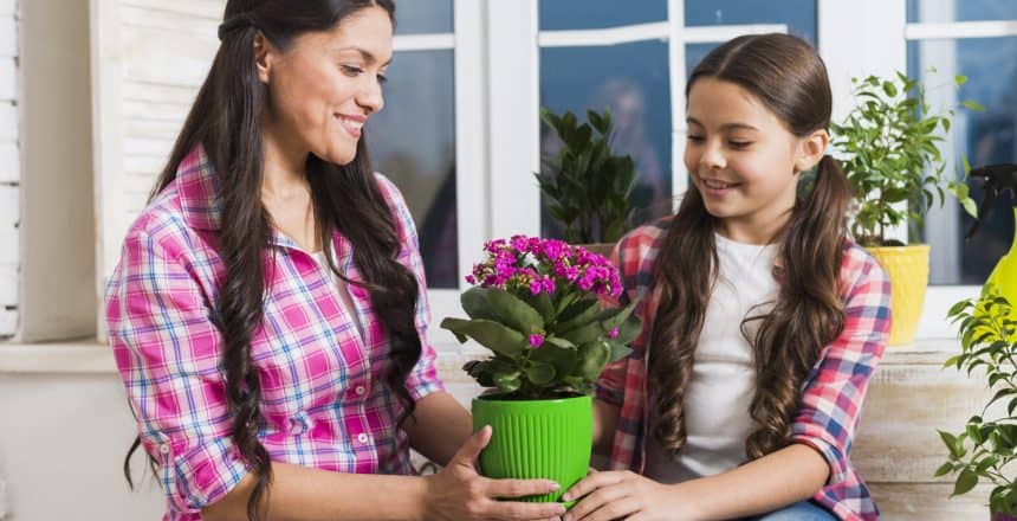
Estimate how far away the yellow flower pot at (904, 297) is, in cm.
181.3
